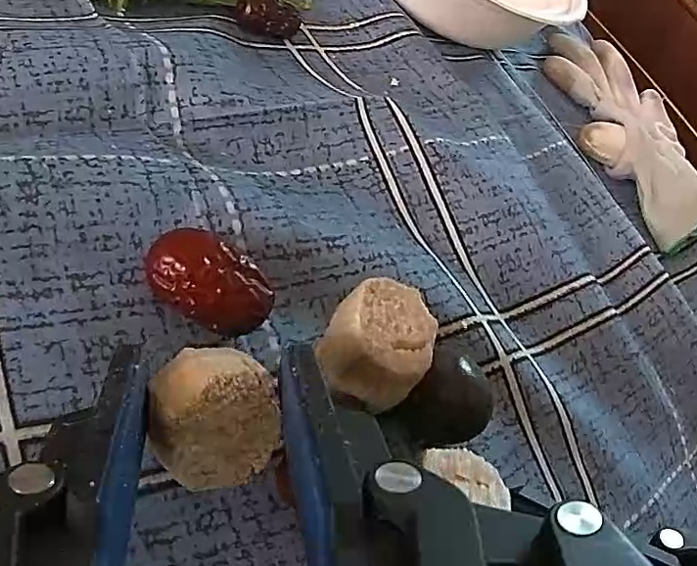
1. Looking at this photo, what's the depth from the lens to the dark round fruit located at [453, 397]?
0.151m
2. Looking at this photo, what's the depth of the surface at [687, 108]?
0.601m
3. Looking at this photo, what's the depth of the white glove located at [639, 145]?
0.301m
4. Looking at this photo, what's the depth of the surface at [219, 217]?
0.160m
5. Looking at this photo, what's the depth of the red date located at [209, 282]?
0.138m
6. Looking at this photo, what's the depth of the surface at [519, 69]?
0.342m
